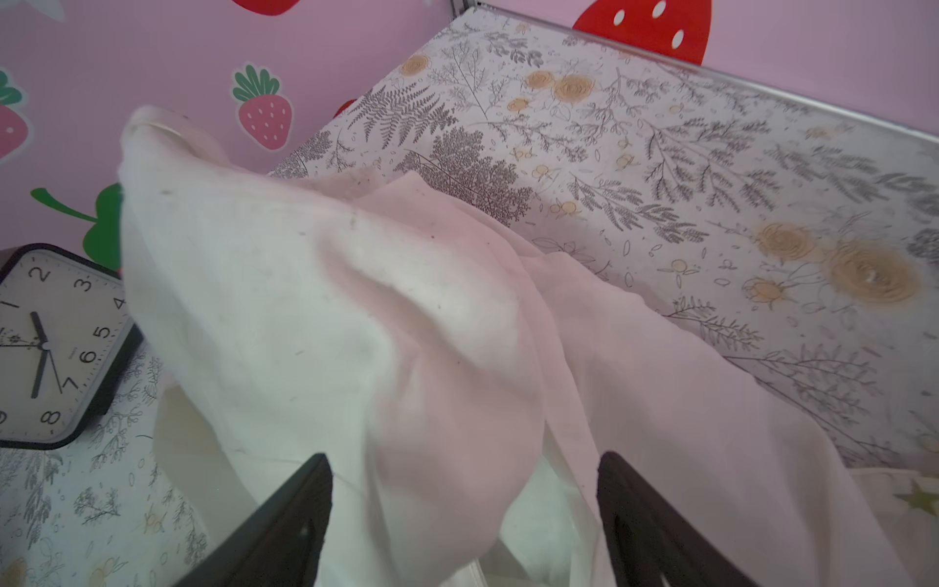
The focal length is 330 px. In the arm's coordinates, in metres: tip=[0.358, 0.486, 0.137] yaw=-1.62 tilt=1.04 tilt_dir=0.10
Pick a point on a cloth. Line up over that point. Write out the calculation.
Cloth: pixel (272, 259)
Going straight down, the gripper lands at: (511, 488)
Gap right in the image ≈ -0.058 m
Gap up in the image ≈ 0.059 m
Image right, in the arm's axes = (cos(yaw), sin(yaw)) = (cos(-1.62), sin(-1.62)) = (-0.049, -0.999)
Image up, in the arm's axes = (-sin(yaw), cos(yaw)) = (0.999, -0.049)
Move = gap right × image right + gap up × image up = -0.058 × (-0.049, -0.999) + 0.059 × (0.999, -0.049) = (0.062, 0.055) m
New position = tip + move = (0.358, 0.486) + (0.062, 0.055) = (0.420, 0.541) m
Distance to move = √(0.062² + 0.055²) = 0.083 m
Lined up to begin with (within 0.02 m)? 0.083 ≥ 0.02, so no
